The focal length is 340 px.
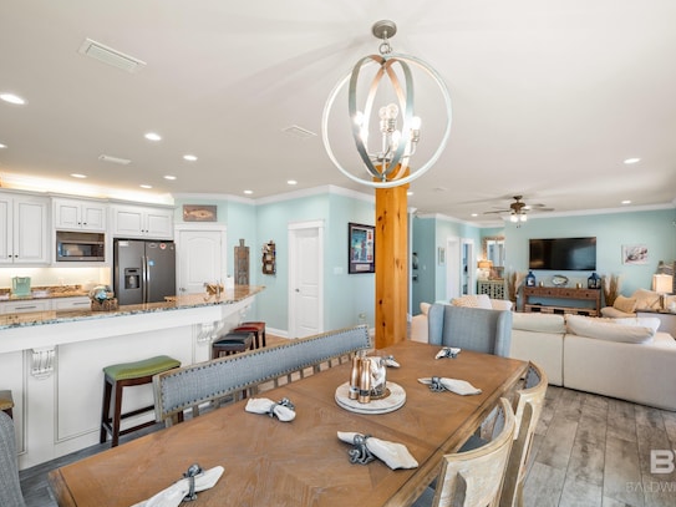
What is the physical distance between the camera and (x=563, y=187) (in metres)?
5.10

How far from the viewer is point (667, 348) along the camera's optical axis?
2928 mm

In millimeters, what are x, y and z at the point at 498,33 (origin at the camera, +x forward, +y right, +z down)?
(1678, 811, -1106)

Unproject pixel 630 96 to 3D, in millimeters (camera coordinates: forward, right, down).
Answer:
(2256, 2028, -1084)

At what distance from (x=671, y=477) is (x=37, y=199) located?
707 centimetres

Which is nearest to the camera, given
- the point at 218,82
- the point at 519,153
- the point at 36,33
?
the point at 36,33

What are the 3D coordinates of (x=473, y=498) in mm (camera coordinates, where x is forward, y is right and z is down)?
(726, 296, 532)

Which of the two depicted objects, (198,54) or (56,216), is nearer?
(198,54)

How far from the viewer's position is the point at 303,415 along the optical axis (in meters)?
1.28

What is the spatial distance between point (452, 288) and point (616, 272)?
3.52 m

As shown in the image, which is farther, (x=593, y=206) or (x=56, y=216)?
(x=593, y=206)

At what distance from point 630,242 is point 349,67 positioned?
7.76 m

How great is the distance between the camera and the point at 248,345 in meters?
3.25

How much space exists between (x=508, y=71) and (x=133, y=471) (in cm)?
255

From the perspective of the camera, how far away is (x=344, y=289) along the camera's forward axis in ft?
18.0

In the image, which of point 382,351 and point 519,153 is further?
point 519,153

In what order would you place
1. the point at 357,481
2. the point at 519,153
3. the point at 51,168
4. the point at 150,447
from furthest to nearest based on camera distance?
the point at 51,168, the point at 519,153, the point at 150,447, the point at 357,481

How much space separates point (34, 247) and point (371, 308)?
486 centimetres

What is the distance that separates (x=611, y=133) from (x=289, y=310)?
476 centimetres

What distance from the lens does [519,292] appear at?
813 cm

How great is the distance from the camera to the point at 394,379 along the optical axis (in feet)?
5.43

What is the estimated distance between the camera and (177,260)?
5.92 m

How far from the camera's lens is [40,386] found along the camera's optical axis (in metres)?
2.28
